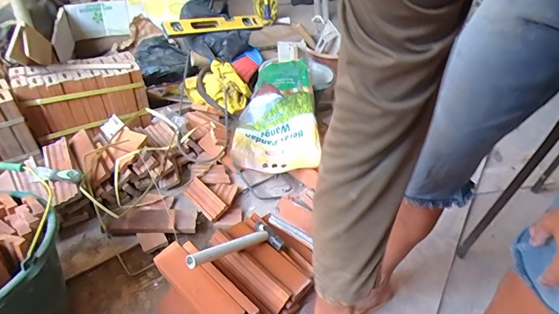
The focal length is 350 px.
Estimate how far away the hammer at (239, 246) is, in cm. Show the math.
Opposite edges: (185, 260), (281, 239)
Actual size across the line of sight ≈ 21.8 cm
Size in the image = sqrt((281 - 185)^2 + (260 - 239)^2) = 98 px
Distance = focal length * actual size / size in the image = 350 * 21.8 / 98 = 77.9 cm
